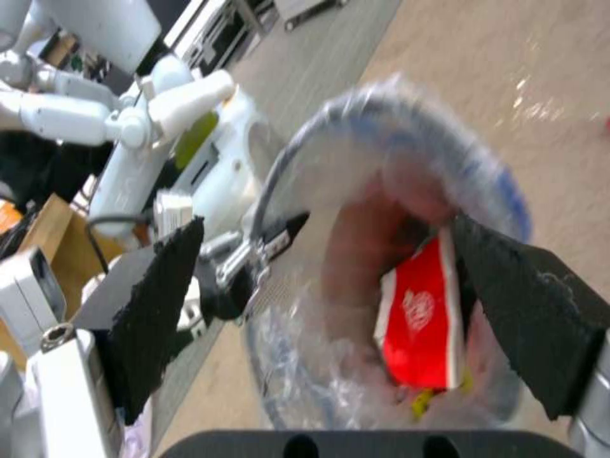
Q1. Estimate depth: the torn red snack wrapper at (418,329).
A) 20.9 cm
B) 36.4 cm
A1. B

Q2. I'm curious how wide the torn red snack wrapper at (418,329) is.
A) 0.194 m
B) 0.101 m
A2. B

